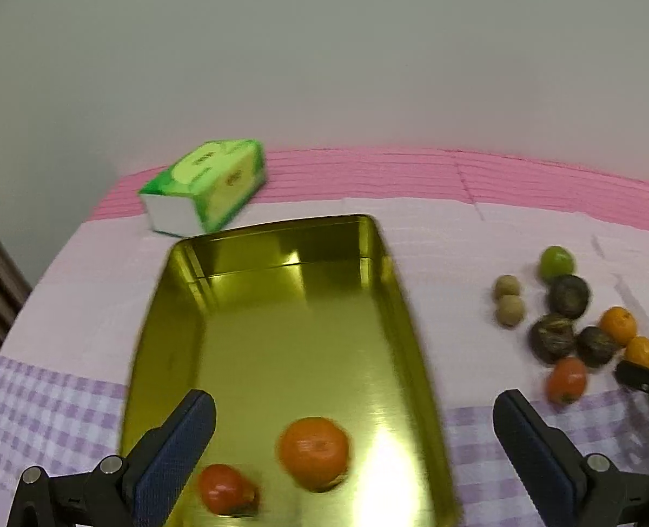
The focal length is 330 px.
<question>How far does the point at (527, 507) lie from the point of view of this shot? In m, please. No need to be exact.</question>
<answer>0.13 m</answer>
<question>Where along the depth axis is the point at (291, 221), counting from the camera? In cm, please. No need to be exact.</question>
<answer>27 cm</answer>
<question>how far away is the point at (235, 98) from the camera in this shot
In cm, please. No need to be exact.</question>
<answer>44 cm</answer>
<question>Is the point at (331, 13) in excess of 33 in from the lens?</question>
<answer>no</answer>
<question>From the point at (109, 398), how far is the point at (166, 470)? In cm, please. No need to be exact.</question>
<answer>20 cm</answer>
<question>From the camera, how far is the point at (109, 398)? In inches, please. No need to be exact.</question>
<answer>8 in</answer>
